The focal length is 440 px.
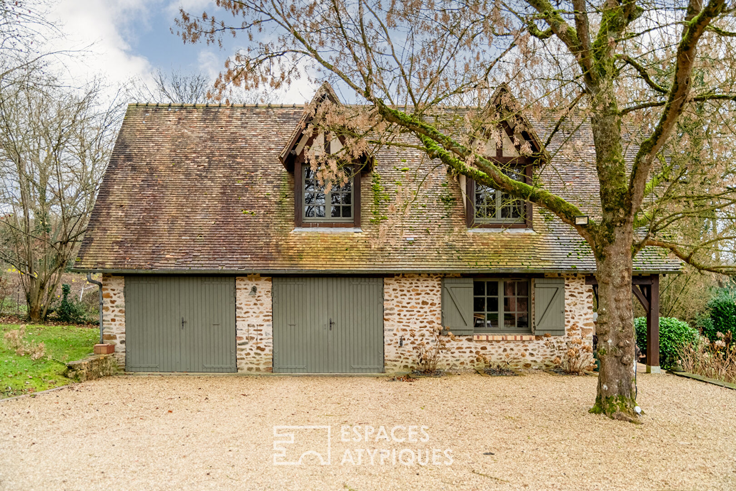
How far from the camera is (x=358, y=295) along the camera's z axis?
923 cm

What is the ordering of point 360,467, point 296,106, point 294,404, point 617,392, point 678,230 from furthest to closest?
point 296,106
point 678,230
point 294,404
point 617,392
point 360,467

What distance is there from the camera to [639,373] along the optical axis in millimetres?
9617

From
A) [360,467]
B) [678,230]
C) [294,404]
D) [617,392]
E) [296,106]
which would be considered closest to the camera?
[360,467]

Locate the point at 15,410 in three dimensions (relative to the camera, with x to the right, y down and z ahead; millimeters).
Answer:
(-5243, 2447, 6508)

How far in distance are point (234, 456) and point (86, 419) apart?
282 centimetres

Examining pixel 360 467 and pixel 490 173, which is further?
pixel 490 173

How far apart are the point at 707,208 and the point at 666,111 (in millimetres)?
1301

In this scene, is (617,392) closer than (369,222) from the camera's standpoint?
Yes

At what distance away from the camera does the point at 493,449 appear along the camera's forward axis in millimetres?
5016

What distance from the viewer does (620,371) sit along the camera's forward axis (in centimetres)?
582

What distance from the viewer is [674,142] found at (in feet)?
23.2

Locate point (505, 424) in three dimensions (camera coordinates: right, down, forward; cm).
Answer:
(183, 239, 584)

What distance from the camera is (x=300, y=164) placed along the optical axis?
9617 mm

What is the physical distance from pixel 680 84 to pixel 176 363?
9.68m

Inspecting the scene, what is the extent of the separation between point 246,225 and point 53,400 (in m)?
4.55

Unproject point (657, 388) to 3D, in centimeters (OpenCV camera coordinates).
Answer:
(531, 262, 803)

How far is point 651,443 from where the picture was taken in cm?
513

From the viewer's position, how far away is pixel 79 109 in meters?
13.5

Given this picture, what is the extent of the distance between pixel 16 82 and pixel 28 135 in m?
6.59

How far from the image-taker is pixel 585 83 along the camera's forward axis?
637 centimetres

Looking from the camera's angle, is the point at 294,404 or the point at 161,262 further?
the point at 161,262

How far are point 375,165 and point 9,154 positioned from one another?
10.9m
